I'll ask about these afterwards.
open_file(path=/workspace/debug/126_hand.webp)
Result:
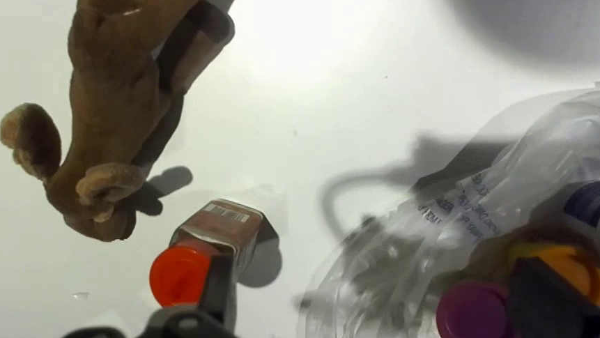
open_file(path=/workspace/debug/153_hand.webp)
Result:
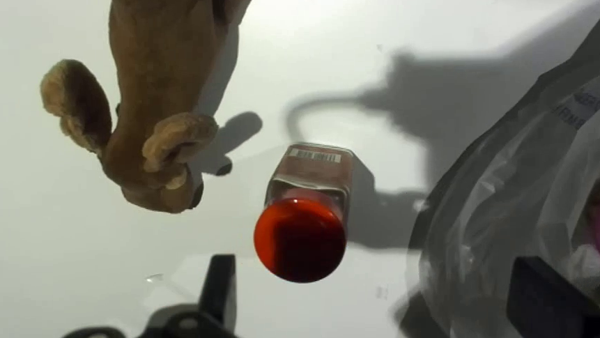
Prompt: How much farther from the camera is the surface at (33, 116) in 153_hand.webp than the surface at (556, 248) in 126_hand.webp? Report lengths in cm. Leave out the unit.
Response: 5.0

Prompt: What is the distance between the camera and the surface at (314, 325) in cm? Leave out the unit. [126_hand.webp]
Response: 38.7

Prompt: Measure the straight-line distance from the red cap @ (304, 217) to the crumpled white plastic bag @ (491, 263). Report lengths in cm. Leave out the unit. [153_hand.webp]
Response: 12.8

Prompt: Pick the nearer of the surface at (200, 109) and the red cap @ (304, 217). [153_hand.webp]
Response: red cap @ (304, 217)

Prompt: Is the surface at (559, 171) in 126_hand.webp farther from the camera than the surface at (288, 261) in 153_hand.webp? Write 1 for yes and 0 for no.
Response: 1

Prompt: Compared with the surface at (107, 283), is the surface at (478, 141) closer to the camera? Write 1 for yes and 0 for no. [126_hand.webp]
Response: 1

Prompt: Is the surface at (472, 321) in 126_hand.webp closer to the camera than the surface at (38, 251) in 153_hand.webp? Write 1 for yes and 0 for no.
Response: 1

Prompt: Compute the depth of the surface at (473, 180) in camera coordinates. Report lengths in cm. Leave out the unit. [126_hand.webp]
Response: 32.5

